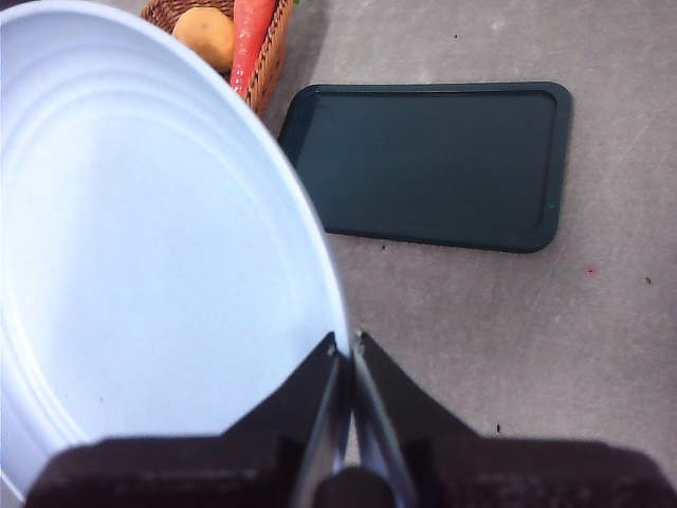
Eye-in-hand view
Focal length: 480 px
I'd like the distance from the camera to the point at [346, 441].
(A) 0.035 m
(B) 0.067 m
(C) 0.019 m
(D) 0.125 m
(D)

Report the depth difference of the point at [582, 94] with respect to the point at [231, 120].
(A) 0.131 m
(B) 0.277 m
(B)

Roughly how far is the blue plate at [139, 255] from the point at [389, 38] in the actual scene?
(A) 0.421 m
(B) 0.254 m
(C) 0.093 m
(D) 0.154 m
(A)

